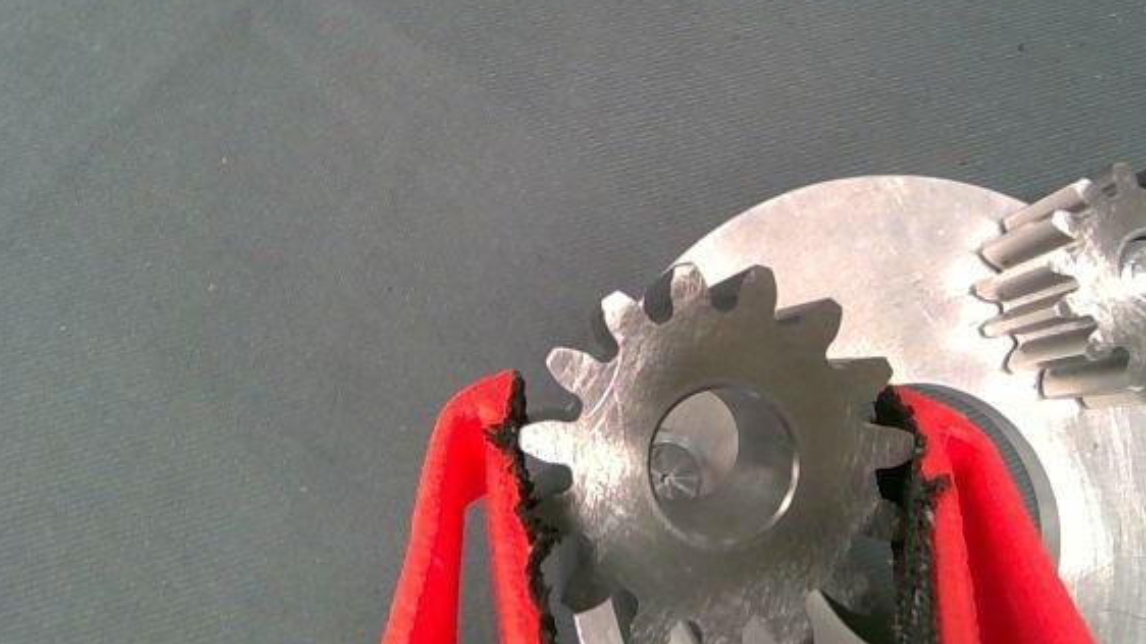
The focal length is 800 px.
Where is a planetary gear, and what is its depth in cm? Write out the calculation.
Location: (769, 506)
Edge pixels: (576, 419), (872, 529)
Apparent size = √((872 − 576)² + (529 − 419)²) = 316 px
Physical size ≈ 3.3 cm
Distance from the camera = focal length × physical size / apparent size = 800 × 3.3 / 316 = 8.4 cm
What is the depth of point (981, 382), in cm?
15.7
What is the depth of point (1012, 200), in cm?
16.7
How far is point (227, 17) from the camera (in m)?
0.173
